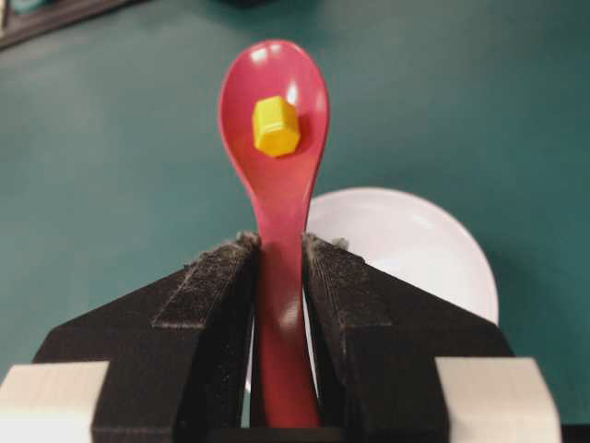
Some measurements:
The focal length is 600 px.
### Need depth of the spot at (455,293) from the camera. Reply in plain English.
Measured from the camera, the spot at (455,293) is 35.3 centimetres away.

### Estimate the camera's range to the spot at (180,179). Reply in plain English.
From the lens, the spot at (180,179) is about 50.0 centimetres away.

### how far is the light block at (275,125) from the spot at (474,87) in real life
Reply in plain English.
Straight-line distance, the spot at (474,87) to the light block at (275,125): 35.3 centimetres.

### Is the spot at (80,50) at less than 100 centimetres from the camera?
Yes

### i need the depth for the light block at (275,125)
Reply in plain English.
Along the camera's viewing axis, the light block at (275,125) is 16.9 centimetres out.

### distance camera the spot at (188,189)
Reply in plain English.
From the look of it, the spot at (188,189) is 49.3 centimetres from the camera.

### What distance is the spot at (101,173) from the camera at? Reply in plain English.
The camera's distance to the spot at (101,173) comes out to 52.3 centimetres.

